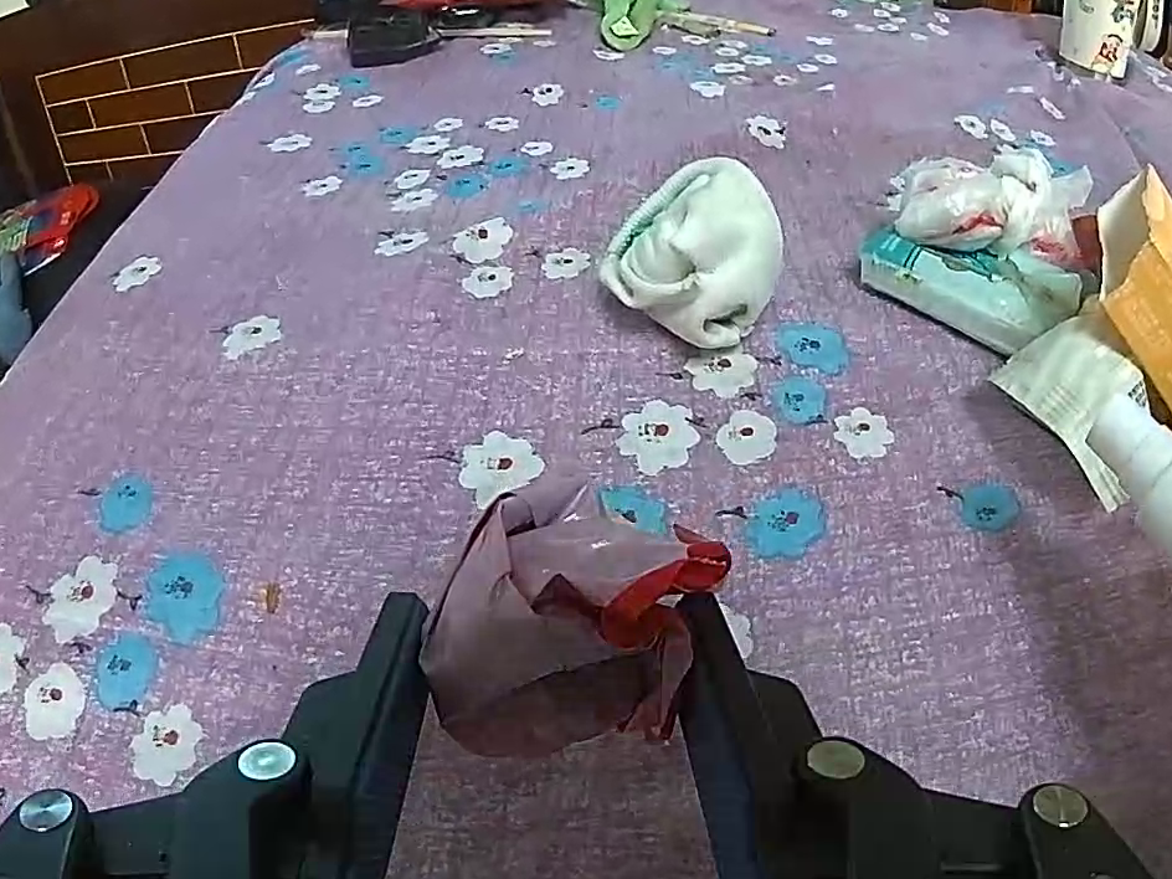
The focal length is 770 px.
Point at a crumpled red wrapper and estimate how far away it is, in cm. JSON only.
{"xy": [556, 635], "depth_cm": 8.9}
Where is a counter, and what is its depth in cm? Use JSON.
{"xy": [332, 337], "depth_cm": 25.2}
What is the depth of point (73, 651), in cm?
16.1
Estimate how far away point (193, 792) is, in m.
0.070
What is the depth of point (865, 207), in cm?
30.9
